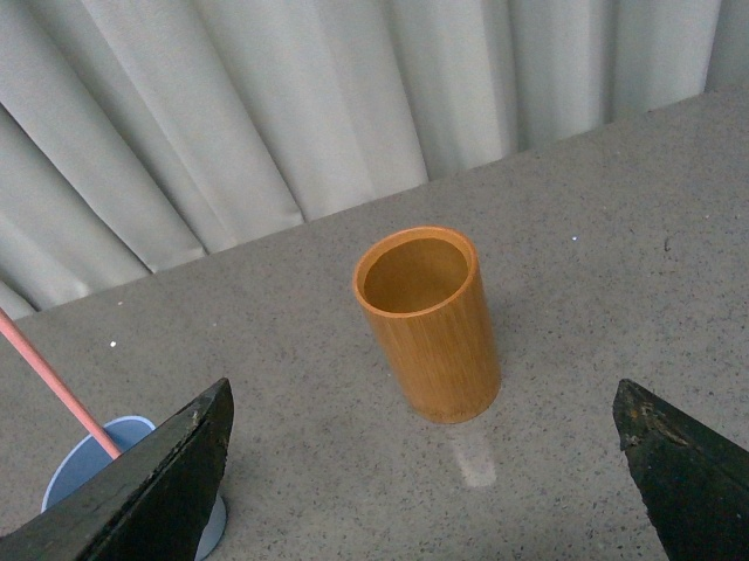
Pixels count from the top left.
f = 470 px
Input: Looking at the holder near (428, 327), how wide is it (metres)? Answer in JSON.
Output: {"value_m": 0.076}
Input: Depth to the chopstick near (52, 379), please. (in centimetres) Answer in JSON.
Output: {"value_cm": 29.2}
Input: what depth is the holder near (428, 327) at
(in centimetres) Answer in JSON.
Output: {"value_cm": 28.3}
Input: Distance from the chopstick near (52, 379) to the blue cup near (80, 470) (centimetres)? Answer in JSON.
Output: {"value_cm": 6.4}
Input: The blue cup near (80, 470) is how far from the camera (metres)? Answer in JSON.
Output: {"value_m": 0.302}
